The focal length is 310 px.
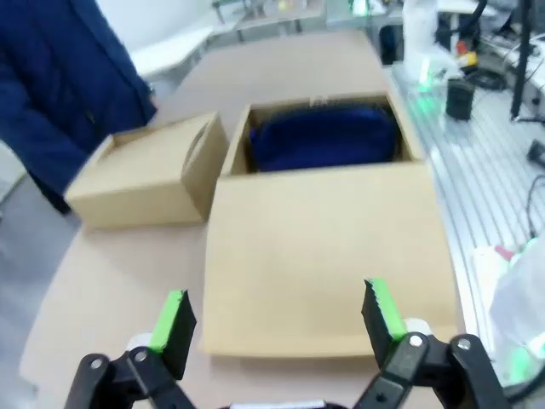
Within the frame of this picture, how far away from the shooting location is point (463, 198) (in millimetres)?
544

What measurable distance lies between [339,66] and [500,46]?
67.7 centimetres

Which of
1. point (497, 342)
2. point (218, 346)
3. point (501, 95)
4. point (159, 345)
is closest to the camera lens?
point (159, 345)

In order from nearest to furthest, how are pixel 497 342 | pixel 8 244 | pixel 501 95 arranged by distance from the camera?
pixel 497 342 → pixel 501 95 → pixel 8 244

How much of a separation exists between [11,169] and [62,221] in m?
1.324

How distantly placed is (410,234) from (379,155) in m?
0.176

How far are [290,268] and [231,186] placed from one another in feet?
0.416

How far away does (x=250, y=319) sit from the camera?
0.272 metres

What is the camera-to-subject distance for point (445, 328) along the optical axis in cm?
22.1

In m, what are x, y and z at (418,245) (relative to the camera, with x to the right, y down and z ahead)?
(0.137, 0.035, 0.267)

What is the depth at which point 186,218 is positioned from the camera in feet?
1.438

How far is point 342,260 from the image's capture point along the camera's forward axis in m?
0.279

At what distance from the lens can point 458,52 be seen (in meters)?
0.837

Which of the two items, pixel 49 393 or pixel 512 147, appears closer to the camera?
pixel 49 393

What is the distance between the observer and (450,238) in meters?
0.491

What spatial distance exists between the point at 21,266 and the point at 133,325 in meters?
1.829

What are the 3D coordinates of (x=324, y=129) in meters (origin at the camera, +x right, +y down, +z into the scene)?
(0.073, -0.114, 0.425)

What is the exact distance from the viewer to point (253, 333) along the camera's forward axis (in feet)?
0.865

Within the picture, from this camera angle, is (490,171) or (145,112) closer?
(490,171)

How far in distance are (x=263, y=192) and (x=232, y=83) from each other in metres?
0.556

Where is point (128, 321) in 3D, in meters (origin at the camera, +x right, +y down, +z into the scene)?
(-0.186, 0.145, 0.351)

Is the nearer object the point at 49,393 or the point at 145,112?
the point at 49,393

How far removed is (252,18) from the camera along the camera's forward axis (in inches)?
69.36
